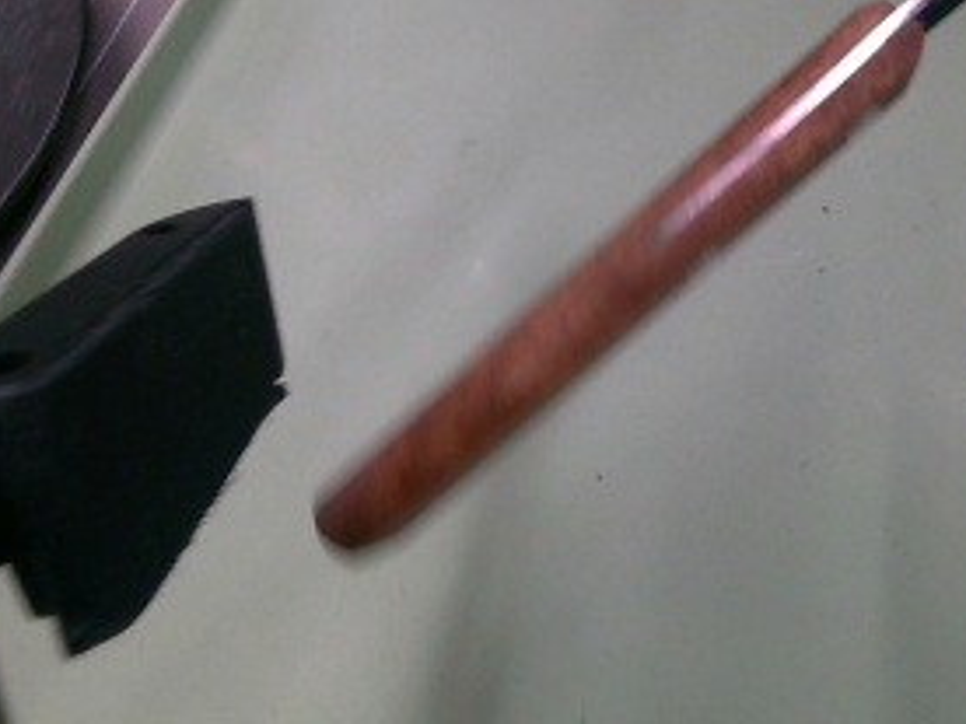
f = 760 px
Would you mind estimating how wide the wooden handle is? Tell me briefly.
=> The wooden handle is roughly 1.1 cm across.
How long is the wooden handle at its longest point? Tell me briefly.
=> In the real world, the longest dimension of the wooden handle is about 10.2 cm.
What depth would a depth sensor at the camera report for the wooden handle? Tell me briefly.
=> The camera sees the wooden handle at a depth of 9.5 cm.
